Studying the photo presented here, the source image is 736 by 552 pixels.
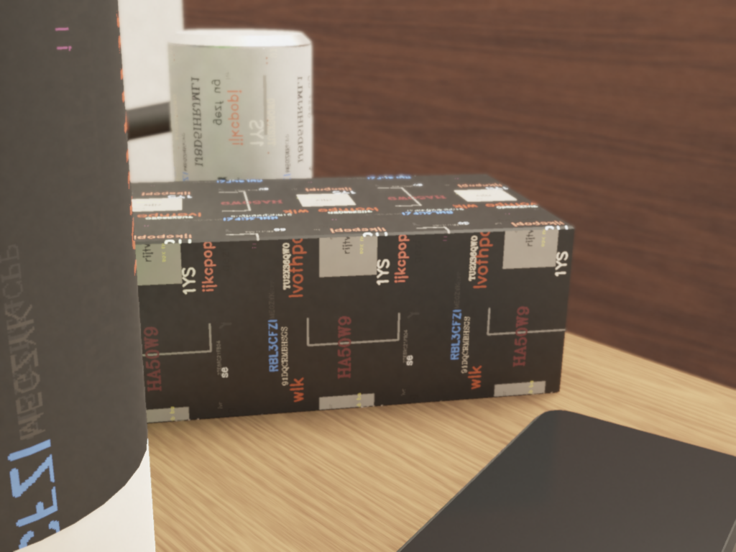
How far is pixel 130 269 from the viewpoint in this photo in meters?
0.18

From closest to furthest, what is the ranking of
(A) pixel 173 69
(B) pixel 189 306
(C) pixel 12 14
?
(C) pixel 12 14 → (B) pixel 189 306 → (A) pixel 173 69

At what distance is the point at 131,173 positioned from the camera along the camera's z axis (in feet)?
10.92

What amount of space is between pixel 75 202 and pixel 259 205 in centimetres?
16.9

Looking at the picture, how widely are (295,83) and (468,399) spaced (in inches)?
6.51

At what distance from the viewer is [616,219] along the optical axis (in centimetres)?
70.1

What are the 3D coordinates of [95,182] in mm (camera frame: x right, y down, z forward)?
(-51, -18, 164)

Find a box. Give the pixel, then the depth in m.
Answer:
(346, 293), 0.296 m

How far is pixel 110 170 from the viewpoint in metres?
0.17

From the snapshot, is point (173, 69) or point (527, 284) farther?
point (173, 69)

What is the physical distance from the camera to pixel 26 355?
15.6cm

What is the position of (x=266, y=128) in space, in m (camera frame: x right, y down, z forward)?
(-0.045, -0.065, 0.387)

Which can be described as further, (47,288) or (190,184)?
(190,184)

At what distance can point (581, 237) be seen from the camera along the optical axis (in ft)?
2.39

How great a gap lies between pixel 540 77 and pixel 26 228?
633 mm

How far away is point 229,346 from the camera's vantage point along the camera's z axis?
29.3 centimetres

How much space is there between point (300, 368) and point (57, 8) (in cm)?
17.3

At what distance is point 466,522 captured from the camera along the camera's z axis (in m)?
0.23
